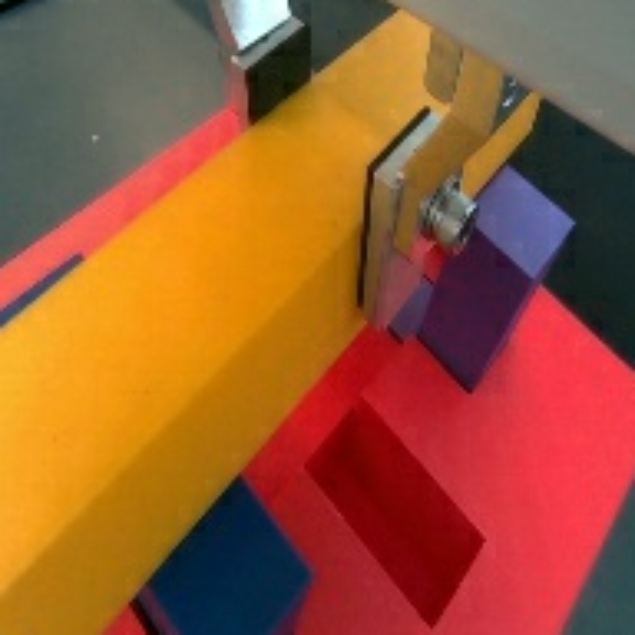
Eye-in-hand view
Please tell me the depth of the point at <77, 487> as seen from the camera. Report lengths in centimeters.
around 8.4 centimeters
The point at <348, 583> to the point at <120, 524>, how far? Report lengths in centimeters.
around 10.2 centimeters
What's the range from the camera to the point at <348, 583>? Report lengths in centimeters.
around 17.4 centimeters
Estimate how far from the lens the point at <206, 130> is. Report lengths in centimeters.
around 26.5 centimeters
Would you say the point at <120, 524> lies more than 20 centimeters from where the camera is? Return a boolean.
false
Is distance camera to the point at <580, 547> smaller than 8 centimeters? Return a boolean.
false
